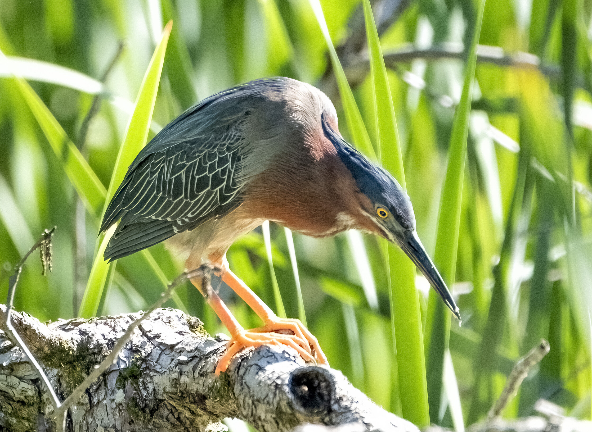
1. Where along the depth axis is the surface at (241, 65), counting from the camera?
25.4 inches
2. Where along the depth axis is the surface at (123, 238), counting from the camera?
18.1 inches
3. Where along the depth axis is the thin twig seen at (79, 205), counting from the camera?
23.9 inches
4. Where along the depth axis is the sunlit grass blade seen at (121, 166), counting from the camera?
18.0 inches
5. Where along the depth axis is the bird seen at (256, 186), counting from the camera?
17.3 inches
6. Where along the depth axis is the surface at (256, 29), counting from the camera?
25.5 inches
